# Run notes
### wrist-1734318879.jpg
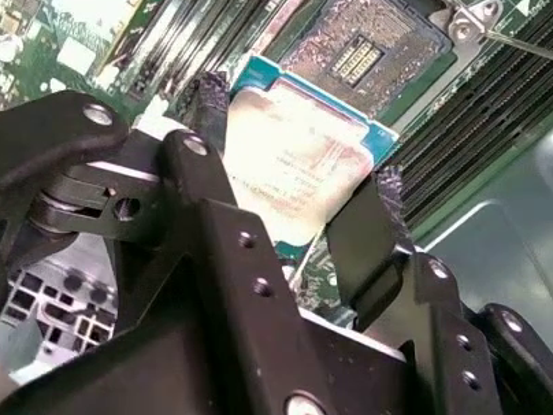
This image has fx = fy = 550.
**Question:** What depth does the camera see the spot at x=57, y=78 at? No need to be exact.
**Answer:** 23 cm

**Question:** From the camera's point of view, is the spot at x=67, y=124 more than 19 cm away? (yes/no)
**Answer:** no

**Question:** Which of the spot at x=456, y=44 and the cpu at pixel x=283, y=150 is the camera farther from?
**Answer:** the spot at x=456, y=44

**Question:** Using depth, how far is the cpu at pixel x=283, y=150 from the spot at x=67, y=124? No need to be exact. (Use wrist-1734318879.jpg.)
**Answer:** 6 cm

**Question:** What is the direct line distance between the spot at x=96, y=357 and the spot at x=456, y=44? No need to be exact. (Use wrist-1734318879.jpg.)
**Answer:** 20 cm

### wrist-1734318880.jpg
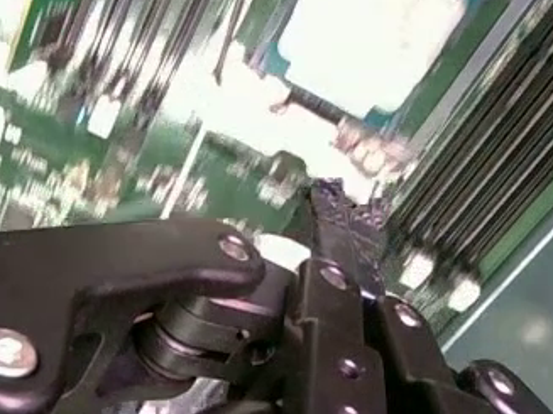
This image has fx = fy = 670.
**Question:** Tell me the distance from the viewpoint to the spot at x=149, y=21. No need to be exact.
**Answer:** 21 cm

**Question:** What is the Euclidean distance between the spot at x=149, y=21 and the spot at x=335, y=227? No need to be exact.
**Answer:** 10 cm

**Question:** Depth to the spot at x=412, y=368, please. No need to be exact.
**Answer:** 11 cm

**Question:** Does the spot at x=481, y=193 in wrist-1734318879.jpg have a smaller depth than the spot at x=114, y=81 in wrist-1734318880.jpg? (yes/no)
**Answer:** no

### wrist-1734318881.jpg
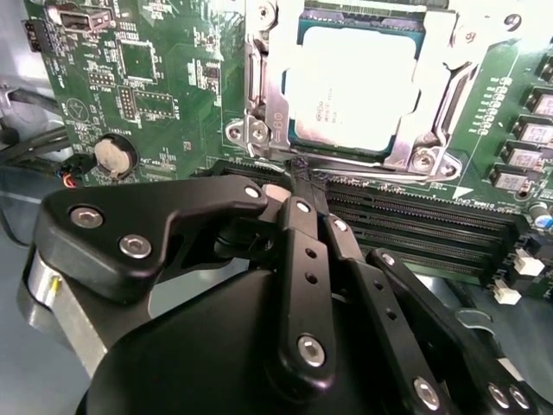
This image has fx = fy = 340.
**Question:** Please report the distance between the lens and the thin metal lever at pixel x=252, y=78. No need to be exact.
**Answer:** 14 cm

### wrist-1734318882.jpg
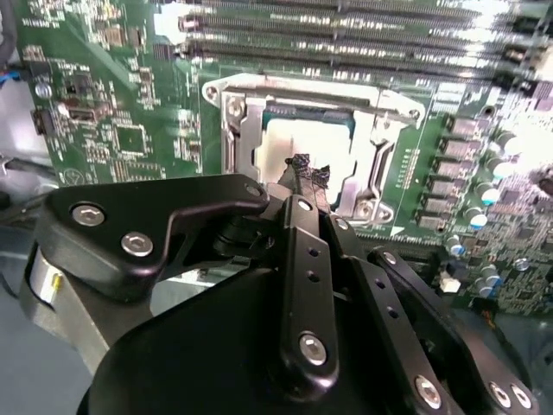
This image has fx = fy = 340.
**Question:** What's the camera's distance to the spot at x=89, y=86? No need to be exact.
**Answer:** 17 cm

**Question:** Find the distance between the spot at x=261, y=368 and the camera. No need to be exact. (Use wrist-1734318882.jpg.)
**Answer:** 6 cm

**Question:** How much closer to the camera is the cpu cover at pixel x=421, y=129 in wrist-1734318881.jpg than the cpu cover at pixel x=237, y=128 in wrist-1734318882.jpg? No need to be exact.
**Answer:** 4 cm

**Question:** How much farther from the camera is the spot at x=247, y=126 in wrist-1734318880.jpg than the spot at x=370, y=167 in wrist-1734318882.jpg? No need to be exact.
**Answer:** 6 cm

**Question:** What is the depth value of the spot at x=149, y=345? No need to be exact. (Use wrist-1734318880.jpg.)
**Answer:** 11 cm

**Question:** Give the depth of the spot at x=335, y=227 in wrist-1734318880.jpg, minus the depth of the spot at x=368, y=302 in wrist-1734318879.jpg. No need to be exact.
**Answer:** 2 cm

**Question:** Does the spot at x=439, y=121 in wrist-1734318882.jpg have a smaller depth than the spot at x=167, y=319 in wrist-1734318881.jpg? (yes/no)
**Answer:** no

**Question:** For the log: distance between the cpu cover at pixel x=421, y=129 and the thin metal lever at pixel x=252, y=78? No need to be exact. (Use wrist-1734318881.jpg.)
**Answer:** 7 cm

